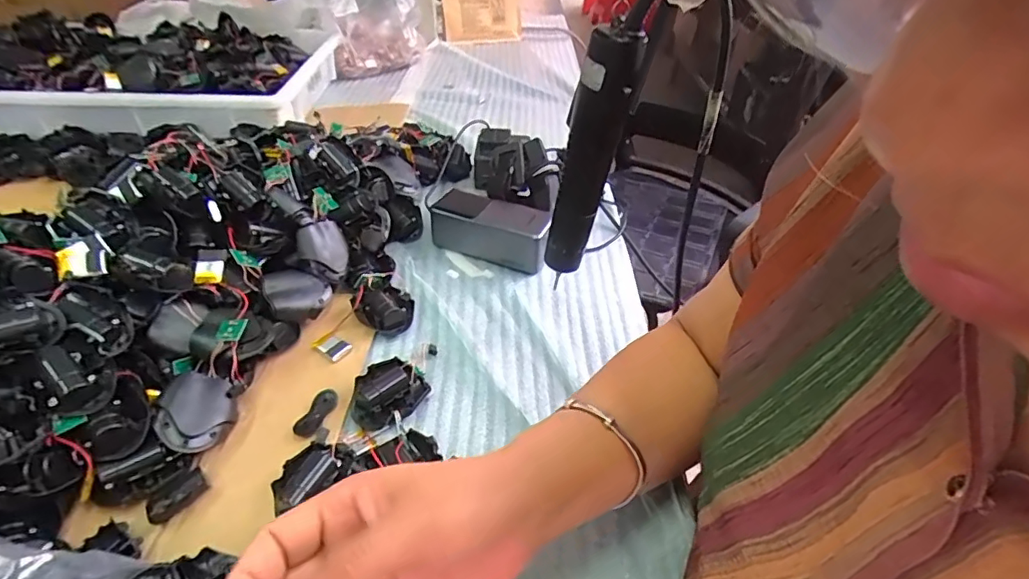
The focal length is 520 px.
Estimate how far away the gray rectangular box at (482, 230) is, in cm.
56.6
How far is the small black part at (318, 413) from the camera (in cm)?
40.6
